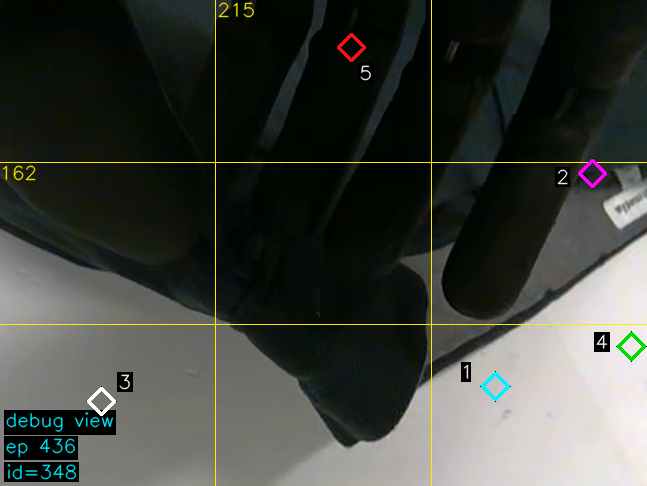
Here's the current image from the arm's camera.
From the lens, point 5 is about 14 centimetres away.
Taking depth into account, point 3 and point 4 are 26 centimetres apart.
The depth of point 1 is 28 centimetres.
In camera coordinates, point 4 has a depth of 33 centimetres.
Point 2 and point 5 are 27 centimetres apart.
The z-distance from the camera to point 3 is 20 centimetres.
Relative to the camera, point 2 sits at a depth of 37 centimetres.
